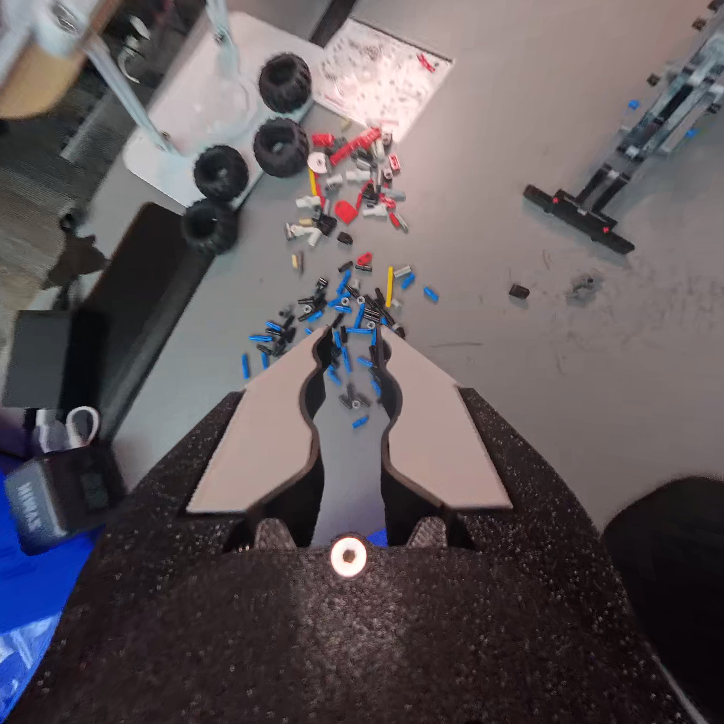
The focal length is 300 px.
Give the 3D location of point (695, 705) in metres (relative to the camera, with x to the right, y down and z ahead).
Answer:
(0.232, 0.238, 0.211)

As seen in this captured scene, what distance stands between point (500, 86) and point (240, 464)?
1.349ft

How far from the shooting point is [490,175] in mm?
292

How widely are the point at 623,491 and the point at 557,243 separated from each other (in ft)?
0.712

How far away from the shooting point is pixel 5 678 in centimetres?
26.6

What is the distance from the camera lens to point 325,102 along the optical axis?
32.5 centimetres

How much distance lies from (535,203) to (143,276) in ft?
1.333

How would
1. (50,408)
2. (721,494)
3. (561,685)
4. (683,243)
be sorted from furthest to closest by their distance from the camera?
(50,408)
(683,243)
(721,494)
(561,685)

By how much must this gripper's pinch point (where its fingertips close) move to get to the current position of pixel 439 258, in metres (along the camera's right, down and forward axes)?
(0.074, -0.084, 0.137)

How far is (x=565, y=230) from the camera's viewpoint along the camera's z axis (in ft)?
0.903

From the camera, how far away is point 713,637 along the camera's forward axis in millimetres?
210

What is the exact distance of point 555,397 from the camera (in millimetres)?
260

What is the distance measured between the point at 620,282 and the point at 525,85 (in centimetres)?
21.5

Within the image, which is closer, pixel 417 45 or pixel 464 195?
pixel 464 195

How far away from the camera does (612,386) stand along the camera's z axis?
10.01 inches

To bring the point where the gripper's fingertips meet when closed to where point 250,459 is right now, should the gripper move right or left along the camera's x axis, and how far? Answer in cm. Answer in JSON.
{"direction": "left", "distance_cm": 2.7}

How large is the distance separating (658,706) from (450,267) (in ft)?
0.935

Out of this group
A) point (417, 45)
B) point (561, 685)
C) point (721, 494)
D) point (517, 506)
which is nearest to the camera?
point (561, 685)

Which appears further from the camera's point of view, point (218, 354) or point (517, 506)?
point (218, 354)

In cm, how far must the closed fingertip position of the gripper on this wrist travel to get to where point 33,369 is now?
36.6

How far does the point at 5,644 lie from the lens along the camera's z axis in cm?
26.9

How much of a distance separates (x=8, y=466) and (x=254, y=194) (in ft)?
1.284

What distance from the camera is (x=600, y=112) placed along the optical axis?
28.3 centimetres

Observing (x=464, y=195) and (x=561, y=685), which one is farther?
(x=464, y=195)

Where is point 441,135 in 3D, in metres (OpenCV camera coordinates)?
(0.080, -0.227, 0.304)

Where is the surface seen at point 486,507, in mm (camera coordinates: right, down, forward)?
(26, 31, 64)

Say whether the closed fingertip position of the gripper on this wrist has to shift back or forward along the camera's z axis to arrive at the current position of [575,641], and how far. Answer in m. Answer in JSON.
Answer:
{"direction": "back", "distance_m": 0.110}
